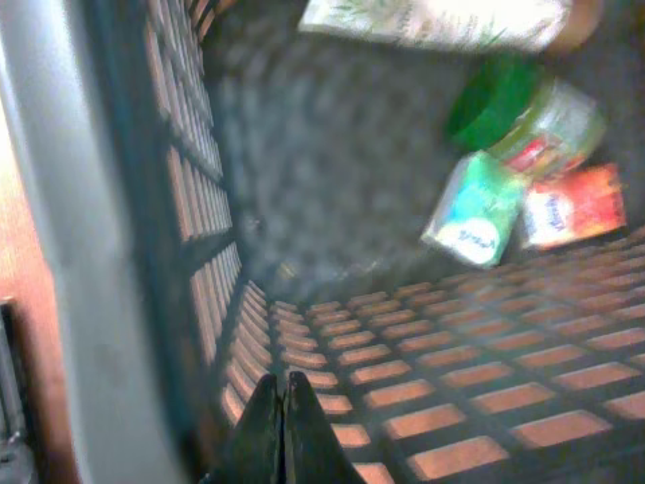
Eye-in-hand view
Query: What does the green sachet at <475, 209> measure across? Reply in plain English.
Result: Somewhere near 5.8 centimeters.
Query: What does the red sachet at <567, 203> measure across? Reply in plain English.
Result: Somewhere near 5.2 centimeters.
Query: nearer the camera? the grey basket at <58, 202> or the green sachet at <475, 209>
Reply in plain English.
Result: The grey basket.
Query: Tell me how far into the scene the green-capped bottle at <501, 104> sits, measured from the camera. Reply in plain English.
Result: Estimated at 30.3 centimeters.
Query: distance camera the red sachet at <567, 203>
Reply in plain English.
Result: I'd estimate 34.0 centimeters.
